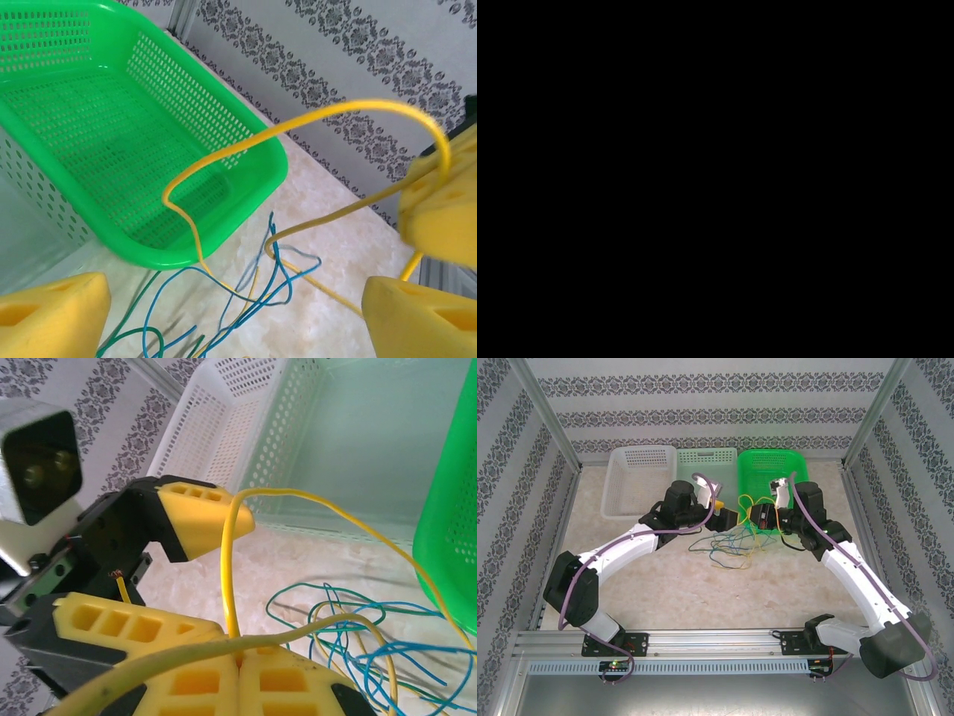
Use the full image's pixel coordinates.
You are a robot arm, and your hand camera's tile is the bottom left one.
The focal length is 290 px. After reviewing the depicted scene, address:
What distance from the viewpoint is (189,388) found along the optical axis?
60.9 cm

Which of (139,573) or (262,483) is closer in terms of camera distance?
(139,573)

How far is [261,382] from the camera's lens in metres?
0.582

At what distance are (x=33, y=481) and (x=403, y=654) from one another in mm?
328

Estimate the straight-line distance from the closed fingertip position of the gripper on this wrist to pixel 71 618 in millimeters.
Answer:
65

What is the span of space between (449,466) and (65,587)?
11.32 inches

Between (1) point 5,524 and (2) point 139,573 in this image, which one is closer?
(1) point 5,524

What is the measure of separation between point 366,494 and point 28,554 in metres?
0.360

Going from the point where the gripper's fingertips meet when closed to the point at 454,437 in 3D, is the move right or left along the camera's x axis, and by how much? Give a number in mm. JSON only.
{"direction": "right", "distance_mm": 177}

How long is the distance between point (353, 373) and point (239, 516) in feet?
1.377

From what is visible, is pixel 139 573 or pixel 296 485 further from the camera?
pixel 296 485

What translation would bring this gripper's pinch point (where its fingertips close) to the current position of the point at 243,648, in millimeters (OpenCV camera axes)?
(1, -8, -19)

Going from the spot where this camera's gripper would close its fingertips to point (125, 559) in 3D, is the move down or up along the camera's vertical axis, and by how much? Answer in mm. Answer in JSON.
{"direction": "up", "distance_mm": 23}

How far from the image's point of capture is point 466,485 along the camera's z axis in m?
0.244

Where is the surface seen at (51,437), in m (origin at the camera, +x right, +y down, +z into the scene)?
(-0.081, -0.045, 0.126)

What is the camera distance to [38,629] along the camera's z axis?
10.5cm

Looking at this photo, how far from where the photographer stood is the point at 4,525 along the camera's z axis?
0.447 ft

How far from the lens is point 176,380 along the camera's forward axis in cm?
79.2

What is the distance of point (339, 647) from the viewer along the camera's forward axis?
32.6 centimetres

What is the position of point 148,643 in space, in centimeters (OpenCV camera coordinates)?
(-3.2, 3.7, 10.3)

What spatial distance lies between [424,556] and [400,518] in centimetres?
12.7

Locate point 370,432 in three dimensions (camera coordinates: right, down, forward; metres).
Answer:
(0.183, -0.150, 0.404)

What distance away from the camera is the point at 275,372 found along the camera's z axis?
429 mm

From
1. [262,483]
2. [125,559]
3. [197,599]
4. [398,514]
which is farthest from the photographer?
[197,599]

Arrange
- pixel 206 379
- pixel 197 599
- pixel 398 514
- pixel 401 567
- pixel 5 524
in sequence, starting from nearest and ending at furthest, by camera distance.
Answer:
pixel 5 524 < pixel 401 567 < pixel 398 514 < pixel 197 599 < pixel 206 379

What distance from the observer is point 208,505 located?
0.183m

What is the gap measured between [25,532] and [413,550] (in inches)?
10.15
